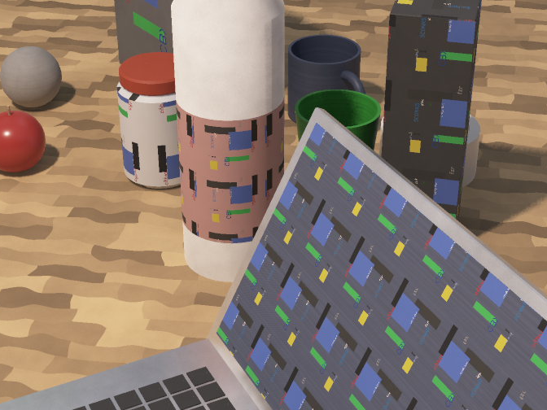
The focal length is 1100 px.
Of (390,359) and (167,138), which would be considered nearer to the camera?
(390,359)

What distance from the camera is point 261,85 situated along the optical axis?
0.85 m

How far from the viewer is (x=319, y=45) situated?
119.6 cm

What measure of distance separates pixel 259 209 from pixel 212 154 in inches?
2.60

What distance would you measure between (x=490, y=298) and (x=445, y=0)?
0.35 meters

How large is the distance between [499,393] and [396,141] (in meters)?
0.36

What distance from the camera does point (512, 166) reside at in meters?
1.10

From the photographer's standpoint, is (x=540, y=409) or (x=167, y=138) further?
(x=167, y=138)

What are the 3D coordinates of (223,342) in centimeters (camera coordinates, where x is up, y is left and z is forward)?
(-10.5, 3.8, 83.3)

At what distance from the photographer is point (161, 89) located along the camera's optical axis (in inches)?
39.62

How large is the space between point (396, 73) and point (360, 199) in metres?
0.20

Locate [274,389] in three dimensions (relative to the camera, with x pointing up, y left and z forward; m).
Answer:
(-0.130, -0.001, 0.773)

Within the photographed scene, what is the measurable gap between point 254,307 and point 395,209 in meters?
0.16

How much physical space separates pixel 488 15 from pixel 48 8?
1.907 ft

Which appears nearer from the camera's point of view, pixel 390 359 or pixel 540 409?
pixel 540 409

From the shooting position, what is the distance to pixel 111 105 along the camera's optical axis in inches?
47.92

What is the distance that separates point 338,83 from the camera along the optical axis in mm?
1141

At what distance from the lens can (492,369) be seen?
2.030ft

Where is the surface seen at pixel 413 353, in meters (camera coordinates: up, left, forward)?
(-0.091, -0.085, 0.671)

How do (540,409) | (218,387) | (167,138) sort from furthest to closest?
(167,138) > (218,387) > (540,409)

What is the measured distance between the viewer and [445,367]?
647 mm

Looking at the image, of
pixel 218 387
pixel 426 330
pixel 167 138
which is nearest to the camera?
pixel 426 330

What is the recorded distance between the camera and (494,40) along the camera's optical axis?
1.37 m
